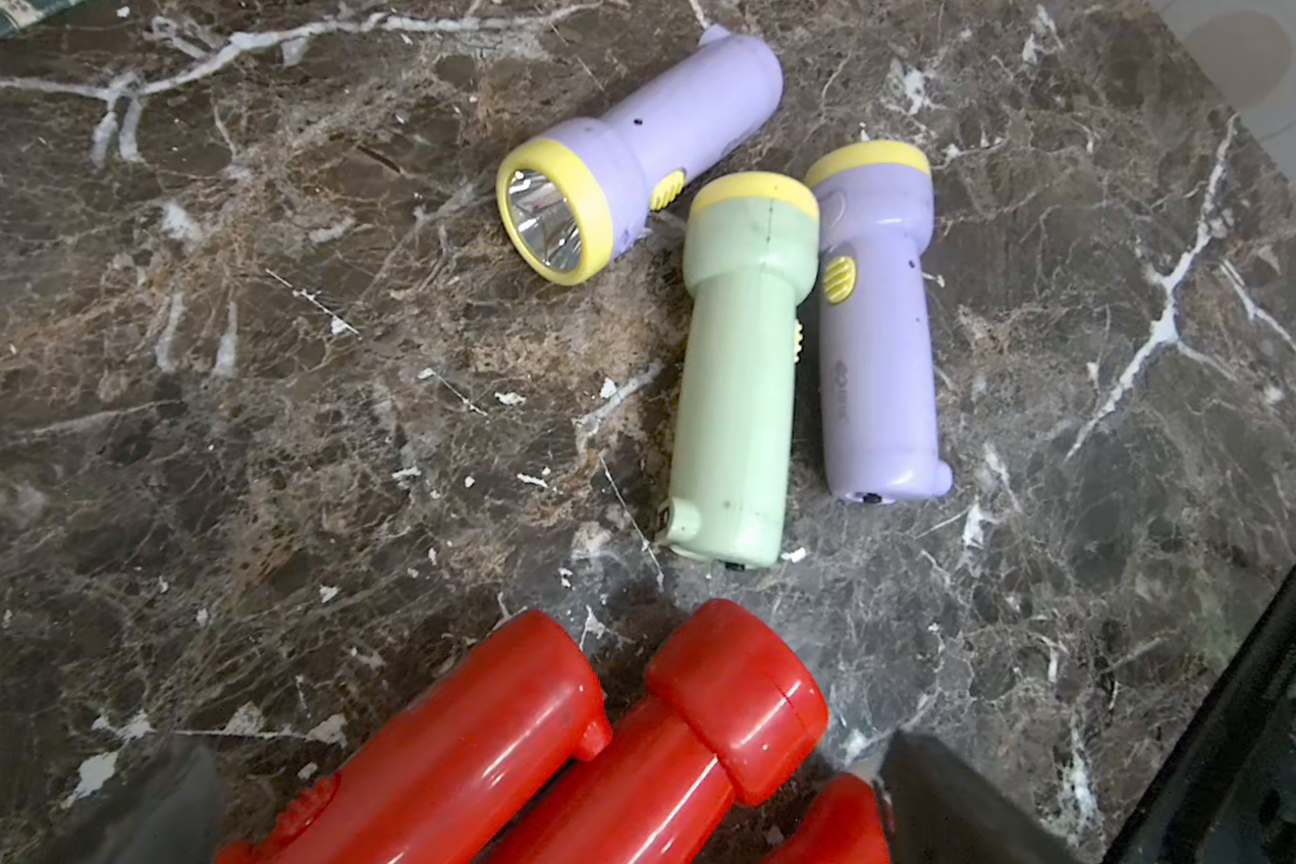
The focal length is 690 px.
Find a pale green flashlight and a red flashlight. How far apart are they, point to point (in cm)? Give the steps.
Pale green flashlight: pixel (751, 222), depth ≈ 22.5 cm
Red flashlight: pixel (731, 718), depth ≈ 18.0 cm
Difference in the image plane ≈ 13.4 cm
Depth difference = 22.5 - 18.0 = 4.5 cm
Straight-line distance = √(difference in the image plane² + depth difference²) = √(13.4² + 4.5²) = 14.1 cm
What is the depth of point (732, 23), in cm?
30.8
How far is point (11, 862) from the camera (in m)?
0.166
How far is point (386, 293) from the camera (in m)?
0.230
